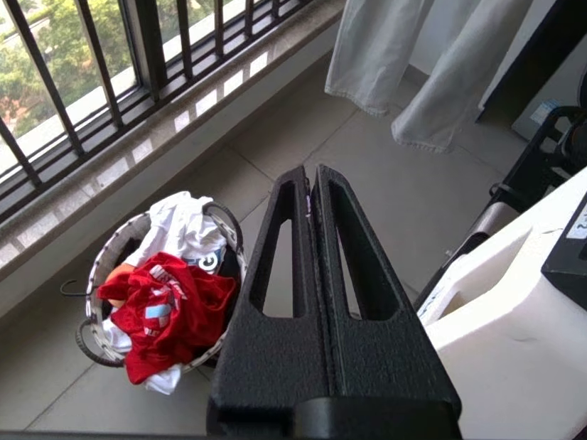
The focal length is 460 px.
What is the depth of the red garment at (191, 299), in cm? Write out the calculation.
True span ≈ 26.3 cm
Edge pixels: (122, 329), (234, 281)
Apparent span = √((234 − 122)² + (329 − 281)²) = 122 px
Distance = focal length × true span ÷ apparent span = 460 × 26.3 ÷ 122 = 99.2 cm
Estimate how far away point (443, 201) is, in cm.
166.9
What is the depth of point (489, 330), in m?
0.257
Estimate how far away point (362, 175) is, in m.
1.670
